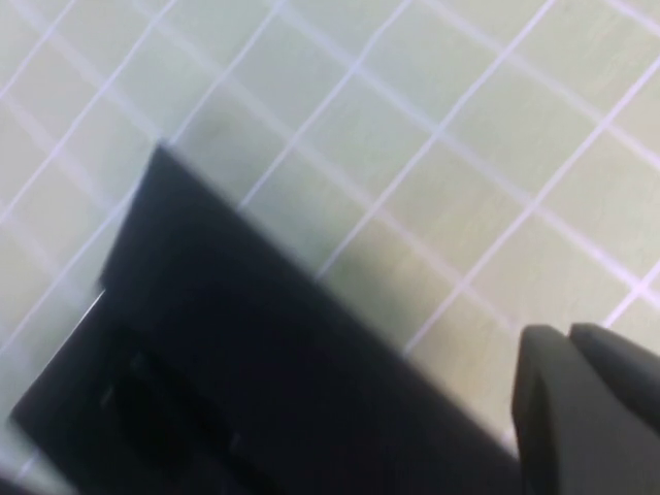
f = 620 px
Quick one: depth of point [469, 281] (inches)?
9.6 in

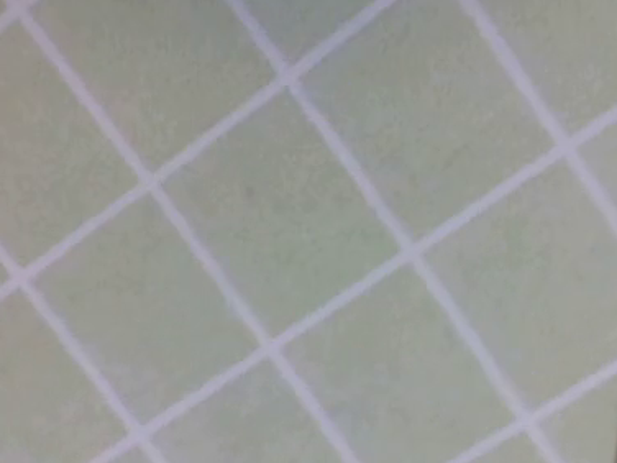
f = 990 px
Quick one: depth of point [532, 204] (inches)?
8.8 in

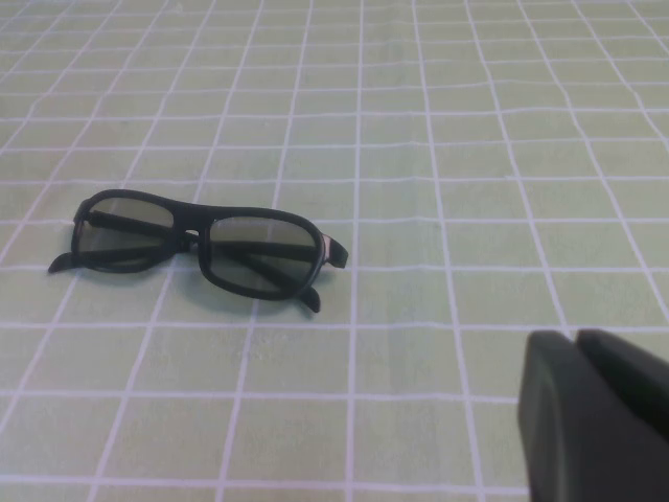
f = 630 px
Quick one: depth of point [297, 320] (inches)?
12.1 in

